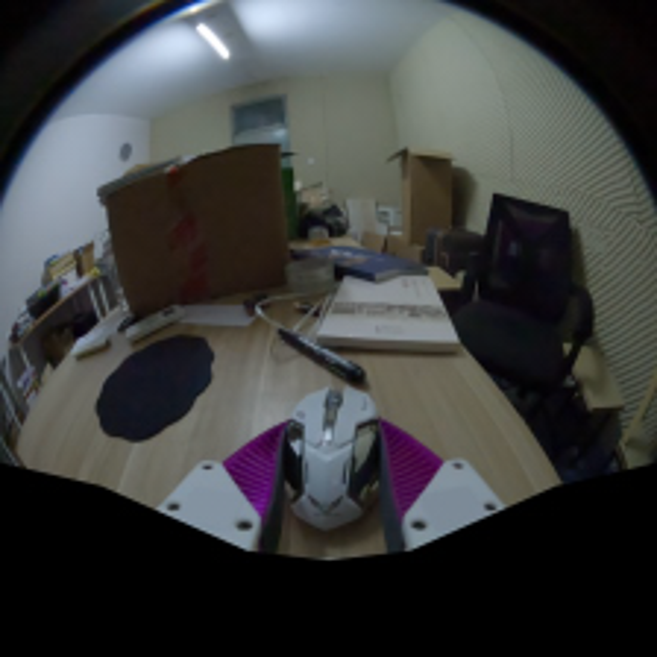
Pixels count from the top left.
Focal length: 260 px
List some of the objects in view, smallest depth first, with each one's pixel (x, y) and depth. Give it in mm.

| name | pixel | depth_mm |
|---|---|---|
| black mouse pad | [156, 385] | 270 |
| black pen | [327, 359] | 278 |
| white book | [406, 312] | 351 |
| white power strip | [171, 315] | 429 |
| brown cardboard box | [209, 227] | 446 |
| clear plastic container | [306, 274] | 458 |
| blue book | [371, 265] | 523 |
| black office chair | [523, 318] | 841 |
| brown cardboard box | [426, 174] | 1627 |
| brown cardboard box | [397, 244] | 2201 |
| brown cardboard box | [371, 241] | 2766 |

